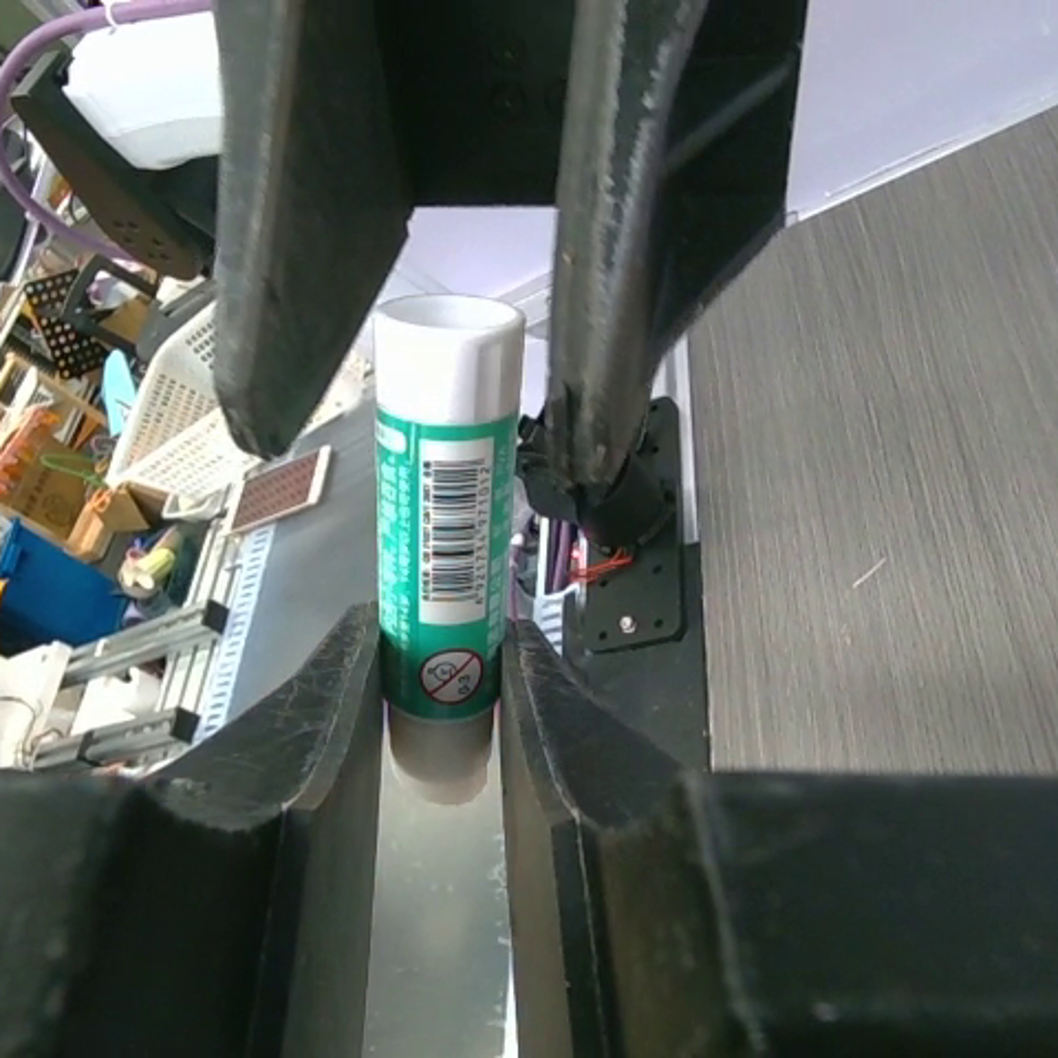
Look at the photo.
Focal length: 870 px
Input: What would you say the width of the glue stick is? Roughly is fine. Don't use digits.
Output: Seventeen millimetres
